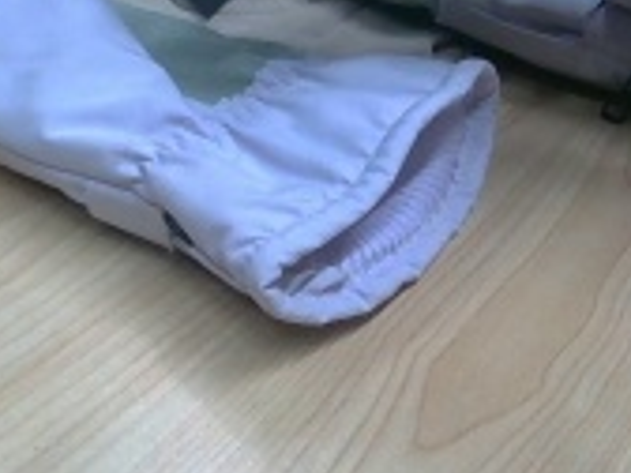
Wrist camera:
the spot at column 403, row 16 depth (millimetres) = 352
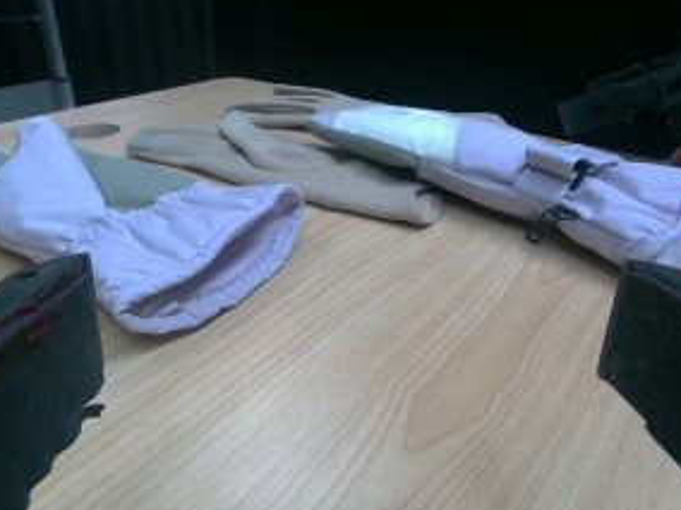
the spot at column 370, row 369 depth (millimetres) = 196
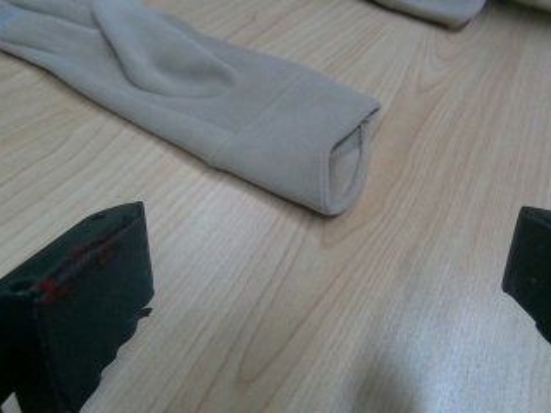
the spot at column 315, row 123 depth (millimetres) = 191
